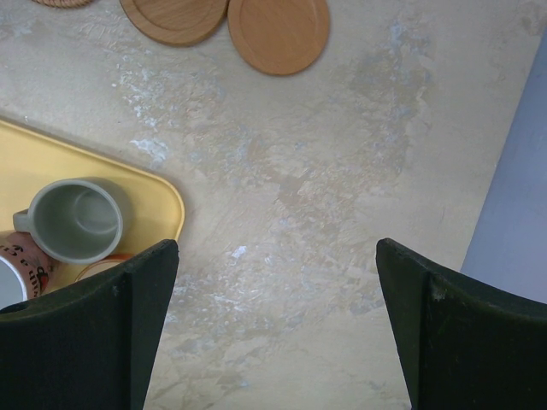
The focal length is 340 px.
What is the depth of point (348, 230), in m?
0.346
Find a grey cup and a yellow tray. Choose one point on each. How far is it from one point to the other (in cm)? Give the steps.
Grey cup: pixel (79, 218), depth ≈ 29.2 cm
Yellow tray: pixel (35, 160), depth ≈ 28.5 cm
Offset in the image plane ≈ 6.1 cm
Depth offset = 29.2 - 28.5 = 0.7 cm
Distance = sqrt(offset in the image plane^2 + depth offset^2) = sqrt(6.1^2 + 0.7^2) = 6.1 cm
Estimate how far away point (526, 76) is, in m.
0.345
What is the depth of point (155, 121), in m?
0.298
